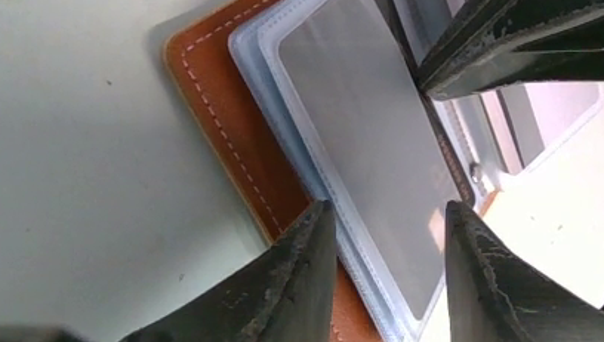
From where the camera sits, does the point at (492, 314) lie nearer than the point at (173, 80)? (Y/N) Y
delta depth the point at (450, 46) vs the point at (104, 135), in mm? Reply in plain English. My estimate is 34 millimetres.
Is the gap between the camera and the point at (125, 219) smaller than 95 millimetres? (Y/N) N
